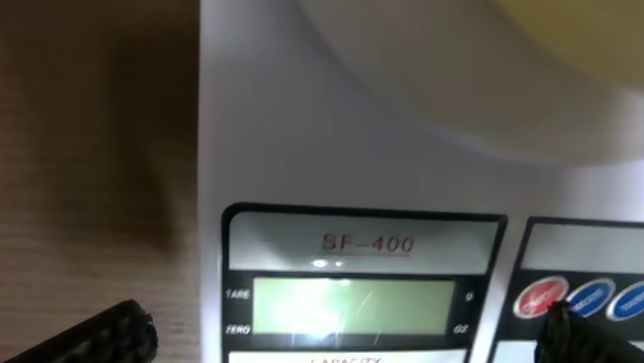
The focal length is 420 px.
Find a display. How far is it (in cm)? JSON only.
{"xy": [346, 305], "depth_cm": 10.6}
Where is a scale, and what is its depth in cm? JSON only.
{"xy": [361, 173], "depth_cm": 9.4}
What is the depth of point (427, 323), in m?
0.111
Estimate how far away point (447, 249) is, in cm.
10.4
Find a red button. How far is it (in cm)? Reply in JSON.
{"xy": [540, 299], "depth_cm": 11.3}
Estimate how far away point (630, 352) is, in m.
0.074
